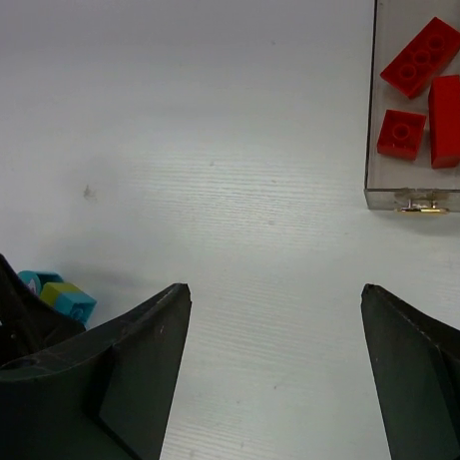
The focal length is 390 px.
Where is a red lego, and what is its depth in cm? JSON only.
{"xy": [435, 45], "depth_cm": 31.6}
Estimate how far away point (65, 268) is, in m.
0.403
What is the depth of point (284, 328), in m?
0.336
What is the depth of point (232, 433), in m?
0.335
